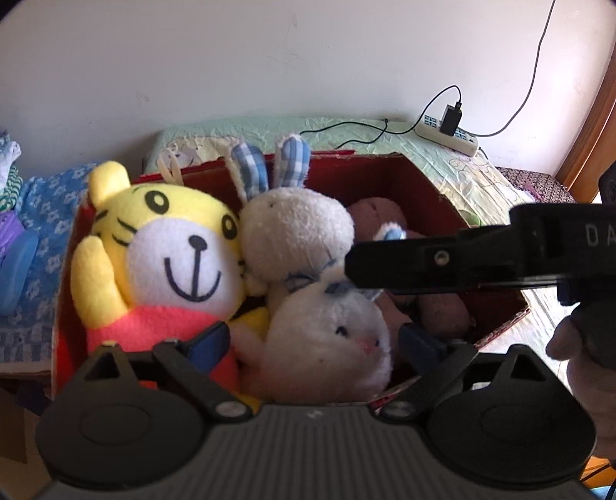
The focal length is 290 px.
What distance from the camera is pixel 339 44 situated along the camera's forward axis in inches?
18.86

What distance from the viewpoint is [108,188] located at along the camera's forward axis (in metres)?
0.141

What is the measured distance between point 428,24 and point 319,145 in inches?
16.43

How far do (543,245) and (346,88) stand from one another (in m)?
0.633

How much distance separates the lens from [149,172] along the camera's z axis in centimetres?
39.8

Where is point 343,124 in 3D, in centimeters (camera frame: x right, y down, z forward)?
(5.7, -29.1, 58.9)

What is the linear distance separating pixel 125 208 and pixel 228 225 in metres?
0.069

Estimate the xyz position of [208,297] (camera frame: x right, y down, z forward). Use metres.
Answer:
(-0.060, 0.023, 0.150)

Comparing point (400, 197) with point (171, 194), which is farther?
point (400, 197)

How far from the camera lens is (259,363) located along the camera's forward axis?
136 mm

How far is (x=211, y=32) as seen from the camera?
386 millimetres

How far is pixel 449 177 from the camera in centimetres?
51.7

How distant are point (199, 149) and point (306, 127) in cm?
22.5

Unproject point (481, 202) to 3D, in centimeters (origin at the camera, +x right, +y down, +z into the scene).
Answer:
(31.6, -10.3, 48.0)

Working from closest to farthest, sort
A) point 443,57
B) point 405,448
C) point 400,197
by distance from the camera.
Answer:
point 405,448 → point 400,197 → point 443,57

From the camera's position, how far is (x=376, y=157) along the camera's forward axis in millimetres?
254

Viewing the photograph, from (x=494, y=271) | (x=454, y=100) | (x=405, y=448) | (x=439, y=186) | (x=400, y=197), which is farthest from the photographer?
(x=454, y=100)

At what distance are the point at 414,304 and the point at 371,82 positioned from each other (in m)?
0.563

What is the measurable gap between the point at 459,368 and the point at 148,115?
0.642 metres

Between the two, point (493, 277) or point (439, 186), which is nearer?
point (493, 277)

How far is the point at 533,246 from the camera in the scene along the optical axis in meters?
0.057

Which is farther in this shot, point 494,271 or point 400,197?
point 400,197

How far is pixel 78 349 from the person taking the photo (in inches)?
4.39
